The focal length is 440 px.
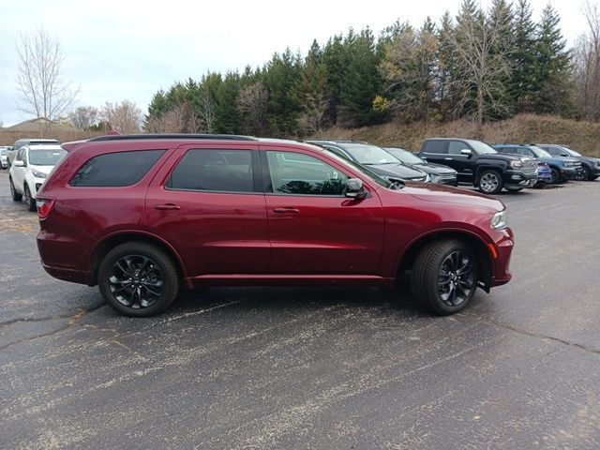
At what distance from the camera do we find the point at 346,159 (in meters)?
4.73

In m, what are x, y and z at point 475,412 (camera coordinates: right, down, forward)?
(1.13, 1.20, 2.85)

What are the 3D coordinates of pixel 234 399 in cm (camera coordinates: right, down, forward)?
(-44, 119, 302)

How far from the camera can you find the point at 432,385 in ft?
10.4

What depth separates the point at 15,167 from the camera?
12.6 m

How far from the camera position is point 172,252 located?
4.31m

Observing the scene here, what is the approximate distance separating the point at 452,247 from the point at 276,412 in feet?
7.95

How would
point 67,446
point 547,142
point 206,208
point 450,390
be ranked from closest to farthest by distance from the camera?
point 67,446 → point 450,390 → point 206,208 → point 547,142

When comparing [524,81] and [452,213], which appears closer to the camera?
[452,213]

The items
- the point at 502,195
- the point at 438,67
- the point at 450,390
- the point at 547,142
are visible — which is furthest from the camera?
the point at 438,67

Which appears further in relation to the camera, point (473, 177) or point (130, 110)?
point (130, 110)

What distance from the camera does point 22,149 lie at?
492 inches

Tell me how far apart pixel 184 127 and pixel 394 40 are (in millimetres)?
26485

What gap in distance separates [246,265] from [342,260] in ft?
3.10

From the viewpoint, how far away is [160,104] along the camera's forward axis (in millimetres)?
76250

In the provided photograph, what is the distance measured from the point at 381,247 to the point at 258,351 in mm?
1530

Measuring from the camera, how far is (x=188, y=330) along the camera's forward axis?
4.13 m

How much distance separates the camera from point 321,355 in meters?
3.61

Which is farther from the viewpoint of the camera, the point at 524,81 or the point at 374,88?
the point at 374,88

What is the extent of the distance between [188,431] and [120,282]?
7.00 feet

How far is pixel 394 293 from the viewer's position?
5.09 meters

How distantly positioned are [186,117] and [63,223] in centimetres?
5713

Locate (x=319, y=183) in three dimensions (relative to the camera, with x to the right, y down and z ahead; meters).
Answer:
(0.19, -0.41, 4.36)
